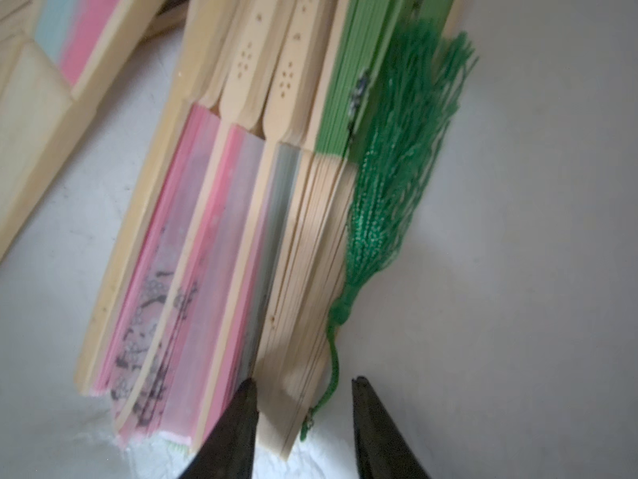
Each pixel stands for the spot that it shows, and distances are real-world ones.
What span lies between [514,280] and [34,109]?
0.624 ft

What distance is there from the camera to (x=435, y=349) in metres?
0.10

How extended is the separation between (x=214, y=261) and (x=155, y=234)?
0.02 m

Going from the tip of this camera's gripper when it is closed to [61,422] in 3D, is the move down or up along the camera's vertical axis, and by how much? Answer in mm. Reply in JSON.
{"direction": "down", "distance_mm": 23}

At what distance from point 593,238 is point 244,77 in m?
0.13

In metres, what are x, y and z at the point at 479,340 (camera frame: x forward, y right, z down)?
(0.100, 0.058, 0.034)

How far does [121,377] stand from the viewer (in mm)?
96

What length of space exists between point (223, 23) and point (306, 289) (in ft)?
0.27

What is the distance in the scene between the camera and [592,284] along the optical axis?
0.10 m

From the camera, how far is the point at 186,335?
0.09 meters

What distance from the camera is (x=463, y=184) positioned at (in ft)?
0.34

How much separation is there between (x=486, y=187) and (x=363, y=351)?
7.3 centimetres

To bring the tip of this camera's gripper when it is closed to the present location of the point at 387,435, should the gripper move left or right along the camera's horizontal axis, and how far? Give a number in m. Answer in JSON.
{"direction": "right", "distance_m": 0.021}

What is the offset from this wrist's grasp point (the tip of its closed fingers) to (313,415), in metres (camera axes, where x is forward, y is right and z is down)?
(0.007, 0.002, 0.012)

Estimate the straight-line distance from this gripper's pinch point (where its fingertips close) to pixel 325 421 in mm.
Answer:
19

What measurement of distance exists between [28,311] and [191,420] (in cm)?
8.7

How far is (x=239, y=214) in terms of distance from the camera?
0.09 metres

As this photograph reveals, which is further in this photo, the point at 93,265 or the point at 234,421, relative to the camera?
the point at 93,265

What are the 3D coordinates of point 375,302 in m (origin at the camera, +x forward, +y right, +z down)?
(0.104, 0.021, 0.023)

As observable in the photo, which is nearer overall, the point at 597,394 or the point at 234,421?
the point at 234,421

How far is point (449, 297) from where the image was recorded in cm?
10.2

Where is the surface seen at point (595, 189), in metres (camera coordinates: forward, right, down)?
(0.097, 0.095, -0.016)

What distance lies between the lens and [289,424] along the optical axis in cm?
9.7

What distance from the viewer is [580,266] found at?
0.318 ft
